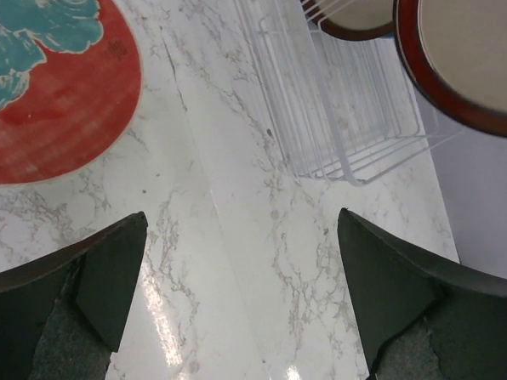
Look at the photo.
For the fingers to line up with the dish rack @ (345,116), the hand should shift 16.7 cm to the right.
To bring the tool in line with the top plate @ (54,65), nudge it left.
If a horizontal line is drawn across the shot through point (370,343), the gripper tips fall above it.
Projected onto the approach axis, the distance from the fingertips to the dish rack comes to 33.7 cm.
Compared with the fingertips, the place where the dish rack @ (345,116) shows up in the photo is higher.
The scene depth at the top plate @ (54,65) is 29.4 cm.
